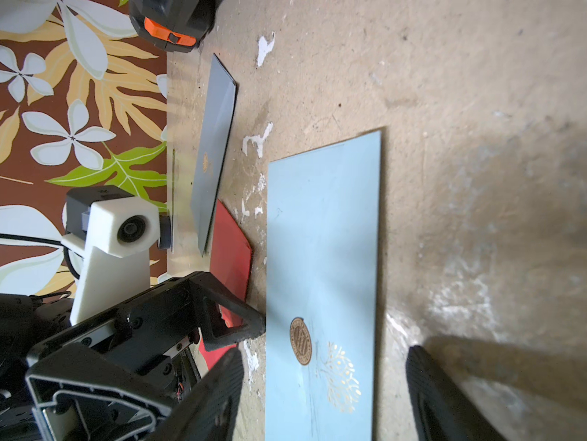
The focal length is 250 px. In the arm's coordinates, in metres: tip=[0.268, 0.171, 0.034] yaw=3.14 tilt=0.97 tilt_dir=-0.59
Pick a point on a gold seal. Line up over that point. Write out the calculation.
Gold seal: pixel (301, 345)
Going straight down, the gripper lands at: (368, 341)
Error right in the image ~ -0.059 m
Error up in the image ~ -0.024 m
Image right, in the arm's axes = (cos(yaw), sin(yaw)) = (cos(3.14), sin(3.14)) = (-1.000, 0.002)
Image up, in the arm's axes = (-sin(yaw), cos(yaw)) = (-0.002, -1.000)
Move = error right * image right + error up * image up = -0.059 * (-1.000, 0.002) + (-0.024) * (-0.002, -1.000) = (0.059, 0.024) m
New position = tip + move = (0.268, 0.171) + (0.059, 0.024) = (0.327, 0.195) m
Length of the move = sqrt(0.059**2 + 0.024**2) = 0.064 m
Lined up before moving (within 0.02 m)? 0.064 >= 0.02, so no
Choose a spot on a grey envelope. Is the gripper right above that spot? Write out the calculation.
Grey envelope: pixel (221, 83)
Going straight down, the gripper lands at: (368, 341)
Error right in the image ~ -0.213 m
Error up in the image ~ 0.194 m
Image right, in the arm's axes = (cos(yaw), sin(yaw)) = (cos(3.14), sin(3.14)) = (-1.000, 0.002)
Image up, in the arm's axes = (-sin(yaw), cos(yaw)) = (-0.002, -1.000)
Move = error right * image right + error up * image up = -0.213 * (-1.000, 0.002) + 0.194 * (-0.002, -1.000) = (0.213, -0.194) m
New position = tip + move = (0.268, 0.171) + (0.213, -0.194) = (0.481, -0.023) m
Length of the move = sqrt(0.213**2 + (-0.194)**2) = 0.288 m
Lined up (within 0.02 m)? 0.288 >= 0.02, so no
